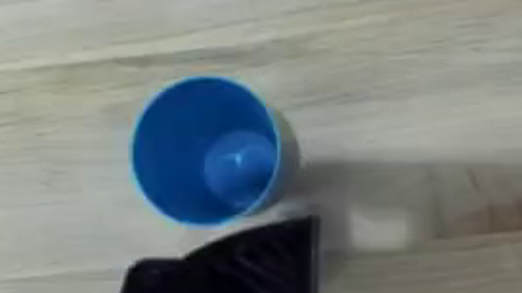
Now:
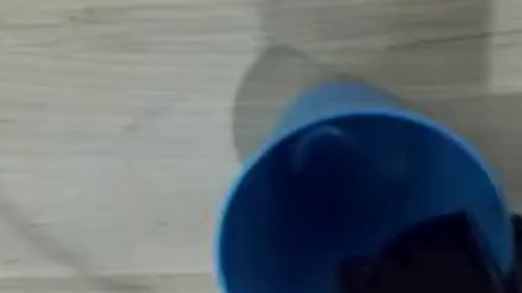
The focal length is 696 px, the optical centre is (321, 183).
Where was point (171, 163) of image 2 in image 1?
hidden
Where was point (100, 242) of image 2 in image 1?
[111, 246]
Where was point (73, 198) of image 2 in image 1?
[97, 218]
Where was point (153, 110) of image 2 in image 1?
hidden
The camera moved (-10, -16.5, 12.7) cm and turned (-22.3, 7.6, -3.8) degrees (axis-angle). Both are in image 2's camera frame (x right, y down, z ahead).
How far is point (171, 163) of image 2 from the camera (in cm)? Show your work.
Same point in image 1: hidden, so can't triangulate
Depth by eye: about 27.5 cm
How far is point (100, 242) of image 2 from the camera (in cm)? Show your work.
Same point in image 1: (111, 246)
Lens distortion: small
With the camera's turn undone = (111, 246) rotated by (22.3, -7.6, 3.8) degrees = (-3, -55)
Parallax in y = -55 - 242 = -297 px
Pixels from centre = -55 - 183 = -238 px
Depth = (focal length * move down - pixels from centre * move ahead) / parallax = (696 * (-16.5) - (-238) * 12.7) / (-297) = (-11484 - (-3022.6)) / (-297) = -8461.4 / (-297) = 28.5 cm
